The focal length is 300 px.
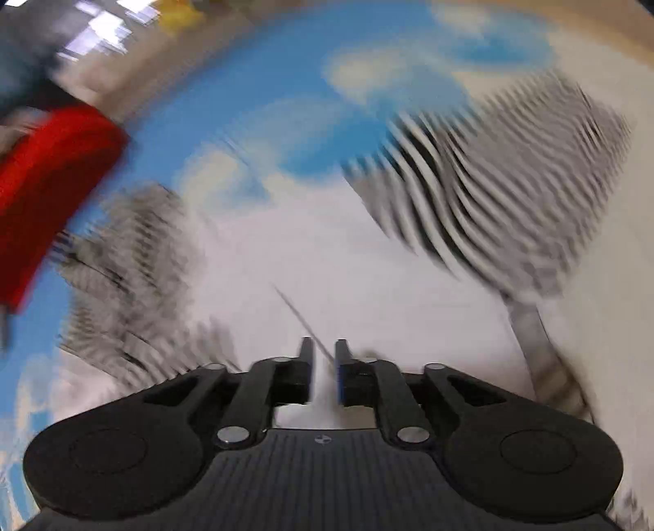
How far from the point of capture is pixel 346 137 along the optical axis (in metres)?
0.313

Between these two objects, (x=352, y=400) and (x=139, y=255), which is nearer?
(x=352, y=400)

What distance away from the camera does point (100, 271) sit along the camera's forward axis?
12.42 inches

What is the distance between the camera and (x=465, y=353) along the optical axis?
0.166 metres

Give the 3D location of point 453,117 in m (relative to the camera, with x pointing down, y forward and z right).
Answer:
(-0.167, 0.275, 0.137)

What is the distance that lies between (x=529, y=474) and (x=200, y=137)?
1.797 ft

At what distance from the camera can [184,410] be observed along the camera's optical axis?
6.2 centimetres

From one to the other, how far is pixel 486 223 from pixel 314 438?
21.0 cm

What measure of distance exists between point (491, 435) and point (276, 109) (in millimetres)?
456

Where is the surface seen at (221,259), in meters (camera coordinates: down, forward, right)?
(-0.014, 0.273, -0.096)

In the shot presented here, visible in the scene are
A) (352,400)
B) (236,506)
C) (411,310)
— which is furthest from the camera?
(411,310)

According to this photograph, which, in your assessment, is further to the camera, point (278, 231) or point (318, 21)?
point (318, 21)

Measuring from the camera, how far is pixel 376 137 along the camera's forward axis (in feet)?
0.974

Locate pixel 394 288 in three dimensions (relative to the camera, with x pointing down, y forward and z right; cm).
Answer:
(1.0, 20.4, 4.7)

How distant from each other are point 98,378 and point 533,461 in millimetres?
381

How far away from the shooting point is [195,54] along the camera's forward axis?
2.841 ft

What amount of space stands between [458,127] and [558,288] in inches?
7.49

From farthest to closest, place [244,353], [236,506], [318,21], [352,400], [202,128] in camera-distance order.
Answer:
[318,21] > [202,128] > [244,353] > [352,400] > [236,506]

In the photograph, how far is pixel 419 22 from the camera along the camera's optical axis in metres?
0.433

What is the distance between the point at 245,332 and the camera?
9.02 inches

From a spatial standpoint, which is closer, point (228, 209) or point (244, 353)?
point (244, 353)

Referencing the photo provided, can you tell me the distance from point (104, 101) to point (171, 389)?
1.225m

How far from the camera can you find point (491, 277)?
0.187 m
